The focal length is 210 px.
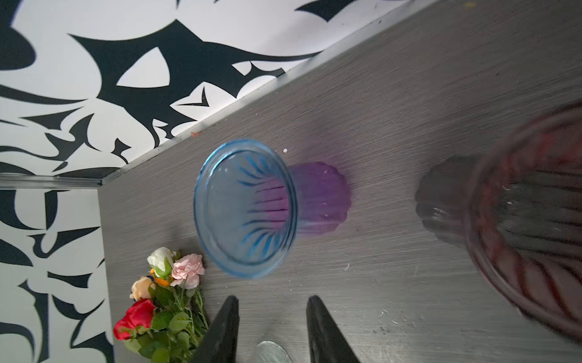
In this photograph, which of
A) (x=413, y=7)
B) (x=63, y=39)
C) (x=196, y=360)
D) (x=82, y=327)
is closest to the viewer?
(x=196, y=360)

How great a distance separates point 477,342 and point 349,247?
0.17 metres

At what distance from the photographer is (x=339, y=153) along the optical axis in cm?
35.7

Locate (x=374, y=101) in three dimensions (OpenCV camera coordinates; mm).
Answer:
(126, -114, 339)

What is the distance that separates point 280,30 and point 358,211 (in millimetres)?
291

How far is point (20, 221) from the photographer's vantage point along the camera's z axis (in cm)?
54.8

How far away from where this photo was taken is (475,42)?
294mm

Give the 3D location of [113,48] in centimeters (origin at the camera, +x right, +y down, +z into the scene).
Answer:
(-25.4, -18.0, 28.9)

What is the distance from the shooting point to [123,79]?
0.35 m

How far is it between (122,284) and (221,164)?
2.296 ft

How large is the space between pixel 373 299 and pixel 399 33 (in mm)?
370

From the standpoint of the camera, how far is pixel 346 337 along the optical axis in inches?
13.42

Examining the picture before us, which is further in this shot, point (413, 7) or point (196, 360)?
point (413, 7)

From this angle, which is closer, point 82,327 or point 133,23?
point 133,23

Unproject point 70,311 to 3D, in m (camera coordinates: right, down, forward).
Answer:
(-0.679, 0.377, 0.601)

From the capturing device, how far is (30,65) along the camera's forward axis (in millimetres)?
278

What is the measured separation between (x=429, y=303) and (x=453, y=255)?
0.07 m

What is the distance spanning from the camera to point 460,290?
0.29 m

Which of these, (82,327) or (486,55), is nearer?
(486,55)

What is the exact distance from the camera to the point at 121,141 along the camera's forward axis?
1.719ft

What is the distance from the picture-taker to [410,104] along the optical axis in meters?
0.32

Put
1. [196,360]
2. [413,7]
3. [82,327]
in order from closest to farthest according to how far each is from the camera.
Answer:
[196,360], [413,7], [82,327]

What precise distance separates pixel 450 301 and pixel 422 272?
0.04m
